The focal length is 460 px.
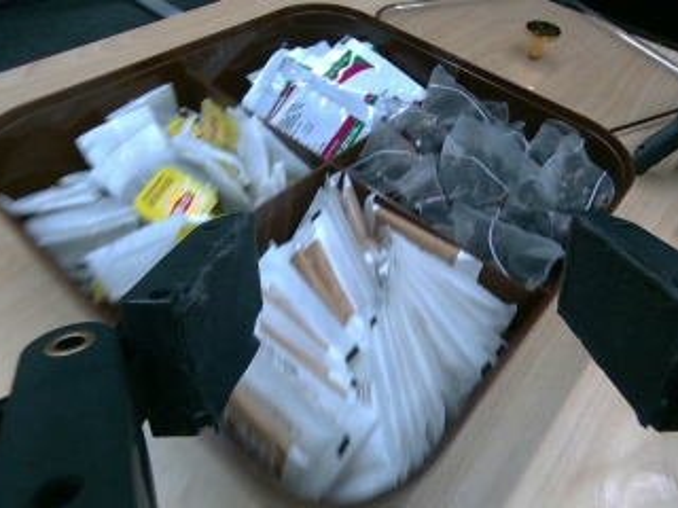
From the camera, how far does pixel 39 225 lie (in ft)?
0.70

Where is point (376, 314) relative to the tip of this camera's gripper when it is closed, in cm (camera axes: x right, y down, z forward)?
(0.1, 2.9, 7.9)

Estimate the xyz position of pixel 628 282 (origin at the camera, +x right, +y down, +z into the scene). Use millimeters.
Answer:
(43, 4, 64)

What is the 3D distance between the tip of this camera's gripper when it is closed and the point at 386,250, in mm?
93

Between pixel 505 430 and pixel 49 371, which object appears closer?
pixel 49 371

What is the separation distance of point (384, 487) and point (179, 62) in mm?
259

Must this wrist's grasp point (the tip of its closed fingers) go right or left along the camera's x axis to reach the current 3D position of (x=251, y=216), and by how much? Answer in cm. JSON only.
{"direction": "left", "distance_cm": 3.3}

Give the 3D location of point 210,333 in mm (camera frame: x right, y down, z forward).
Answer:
(-20, 13, 76)

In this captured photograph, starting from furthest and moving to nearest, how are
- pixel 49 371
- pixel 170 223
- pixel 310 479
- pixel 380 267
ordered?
1. pixel 170 223
2. pixel 380 267
3. pixel 310 479
4. pixel 49 371

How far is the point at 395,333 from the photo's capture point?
0.18 metres

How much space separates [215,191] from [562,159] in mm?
184

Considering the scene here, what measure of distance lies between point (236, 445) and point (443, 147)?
17.8 centimetres

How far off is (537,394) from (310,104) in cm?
20.8

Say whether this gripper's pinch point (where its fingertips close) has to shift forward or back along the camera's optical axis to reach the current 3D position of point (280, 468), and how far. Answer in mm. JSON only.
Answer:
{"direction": "forward", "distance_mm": 40}

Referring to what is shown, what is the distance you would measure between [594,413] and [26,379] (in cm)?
22.6

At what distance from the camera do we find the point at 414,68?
31.2 cm

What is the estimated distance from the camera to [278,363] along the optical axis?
176 millimetres

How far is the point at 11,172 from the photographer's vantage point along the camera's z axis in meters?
0.24

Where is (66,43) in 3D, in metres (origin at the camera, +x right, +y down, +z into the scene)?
(-0.931, -0.726, 1.665)

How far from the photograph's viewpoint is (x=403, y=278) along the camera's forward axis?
190 millimetres

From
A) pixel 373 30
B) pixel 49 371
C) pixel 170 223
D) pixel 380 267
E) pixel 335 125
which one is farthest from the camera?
pixel 373 30

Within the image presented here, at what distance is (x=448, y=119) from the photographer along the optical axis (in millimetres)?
261

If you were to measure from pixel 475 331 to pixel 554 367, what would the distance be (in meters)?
0.08

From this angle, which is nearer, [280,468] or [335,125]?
[280,468]

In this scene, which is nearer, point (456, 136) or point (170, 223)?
point (170, 223)

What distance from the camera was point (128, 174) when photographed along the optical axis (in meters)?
0.23

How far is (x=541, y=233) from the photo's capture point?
8.31 inches
